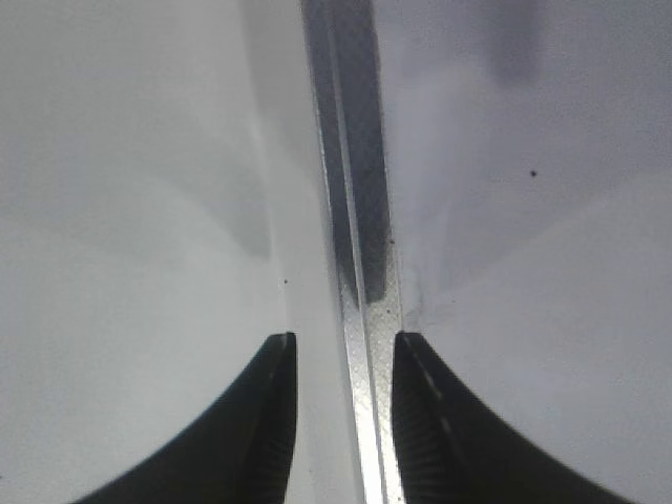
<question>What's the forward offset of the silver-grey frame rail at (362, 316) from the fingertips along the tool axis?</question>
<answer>0.040 metres.</answer>
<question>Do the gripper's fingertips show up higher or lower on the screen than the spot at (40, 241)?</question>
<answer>Lower.</answer>
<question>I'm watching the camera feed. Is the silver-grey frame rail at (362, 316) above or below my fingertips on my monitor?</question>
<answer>Above.</answer>
